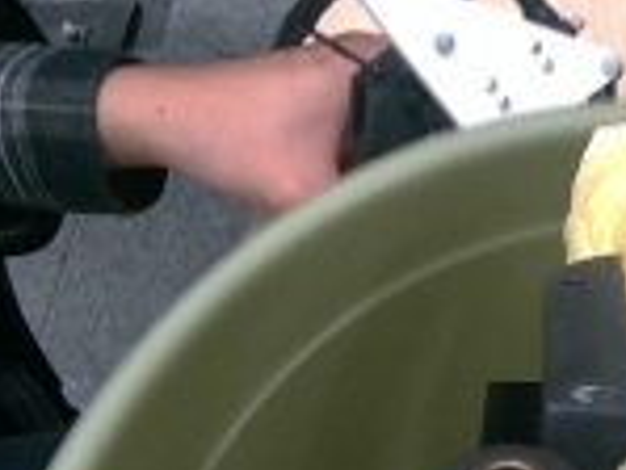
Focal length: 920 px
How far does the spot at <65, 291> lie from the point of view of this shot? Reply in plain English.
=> Somewhere near 129.2 centimeters.
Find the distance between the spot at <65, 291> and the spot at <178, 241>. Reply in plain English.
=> My estimate is 15.4 centimeters.
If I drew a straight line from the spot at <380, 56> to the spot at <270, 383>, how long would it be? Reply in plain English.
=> Looks like 16.2 centimeters.
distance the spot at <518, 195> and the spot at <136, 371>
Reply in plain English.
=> Looks like 8.4 centimeters.
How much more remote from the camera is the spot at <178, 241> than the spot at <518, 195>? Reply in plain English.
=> The spot at <178, 241> sits 109.7 centimeters further back.
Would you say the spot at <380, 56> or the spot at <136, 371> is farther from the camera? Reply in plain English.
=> I'd go with the spot at <380, 56>.
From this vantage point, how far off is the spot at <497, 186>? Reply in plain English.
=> Estimated at 19.2 centimeters.
